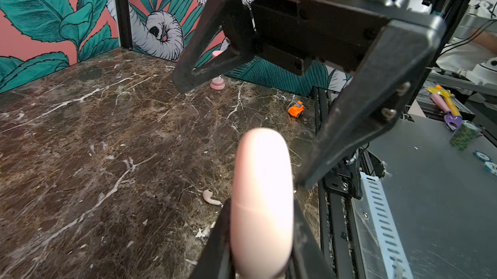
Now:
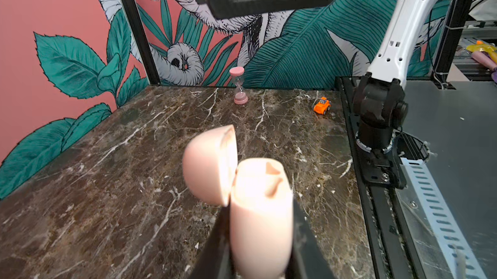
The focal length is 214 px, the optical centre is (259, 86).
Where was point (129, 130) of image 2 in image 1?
[88, 88]
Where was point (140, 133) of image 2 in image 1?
[100, 93]
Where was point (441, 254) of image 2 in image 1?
[382, 264]
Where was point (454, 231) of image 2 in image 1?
[397, 245]
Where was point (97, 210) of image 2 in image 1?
[31, 166]
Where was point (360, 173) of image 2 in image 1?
[322, 179]
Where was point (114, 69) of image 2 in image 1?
[83, 19]
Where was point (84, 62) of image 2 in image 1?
[49, 1]
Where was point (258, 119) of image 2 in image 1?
[231, 108]
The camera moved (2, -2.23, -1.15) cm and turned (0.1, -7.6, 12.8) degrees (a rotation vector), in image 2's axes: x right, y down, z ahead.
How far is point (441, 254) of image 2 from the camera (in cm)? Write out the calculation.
In image 1: (382, 264)
Lens distortion: small, but non-square pixels can throw off triangulation
Estimated depth ≈ 29.4 cm
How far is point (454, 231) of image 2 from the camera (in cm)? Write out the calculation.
In image 1: (397, 245)
Lens distortion: small, but non-square pixels can throw off triangulation
Estimated depth ≈ 31.5 cm
